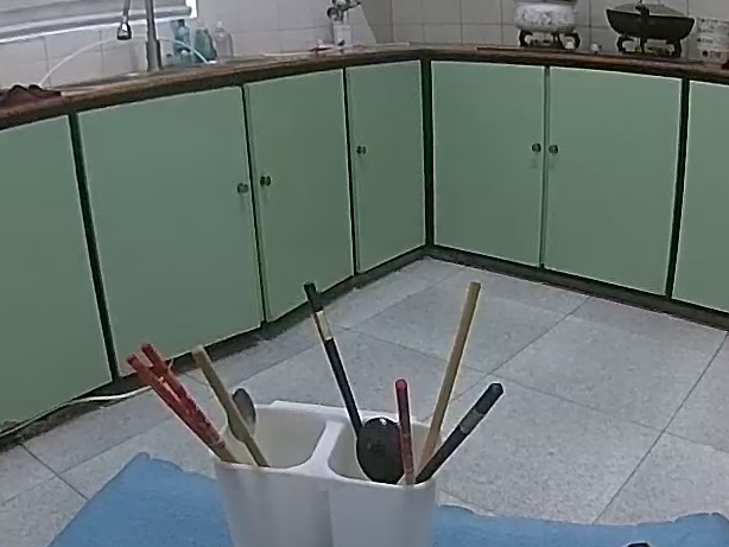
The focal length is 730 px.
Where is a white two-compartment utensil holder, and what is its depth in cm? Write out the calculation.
Location: (304, 508)
Edges: (218, 483), (432, 521)
Apparent size = √((432 − 218)² + (521 − 483)²) = 217 px
Physical size ≈ 14.4 cm
Depth = focal length × physical size ÷ apparent size = 730 × 14.4 ÷ 217 = 48.4 cm
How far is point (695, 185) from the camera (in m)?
1.927
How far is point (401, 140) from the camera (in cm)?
246.1
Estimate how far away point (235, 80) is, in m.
1.846
